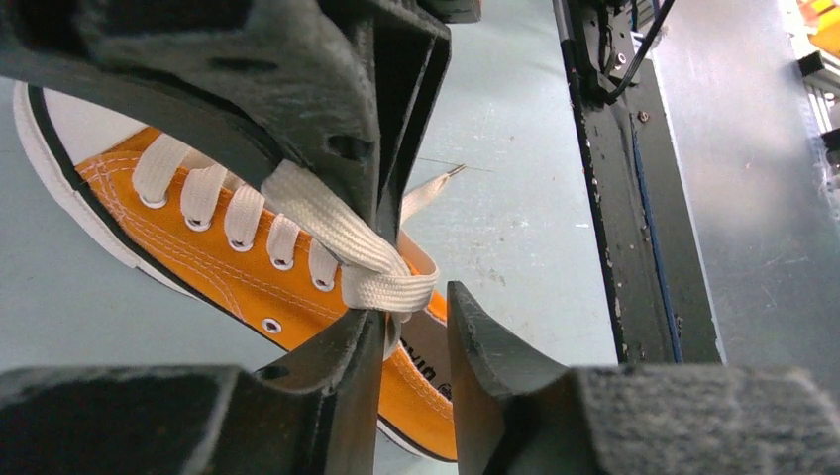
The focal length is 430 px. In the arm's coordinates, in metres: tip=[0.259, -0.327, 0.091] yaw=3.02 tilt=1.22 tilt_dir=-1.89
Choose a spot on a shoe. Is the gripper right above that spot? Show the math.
Shoe: at (193, 230)
Where the gripper would land: (344, 313)
Error right in the image ≈ -0.073 m
Error up in the image ≈ 0.023 m
Image right, in the arm's axes = (cos(yaw), sin(yaw)) = (cos(3.02), sin(3.02)) = (-0.993, 0.121)
Image up, in the arm's axes = (-sin(yaw), cos(yaw)) = (-0.121, -0.993)
Move = error right × image right + error up × image up = -0.073 × (-0.993, 0.121) + 0.023 × (-0.121, -0.993) = (0.070, -0.032) m
Target = tip + move = (0.259, -0.327) + (0.070, -0.032) = (0.329, -0.359) m
Length of the move = √(0.070² + (-0.032)²) = 0.077 m
Lined up (within 0.02 m)? 0.077 ≥ 0.02, so no
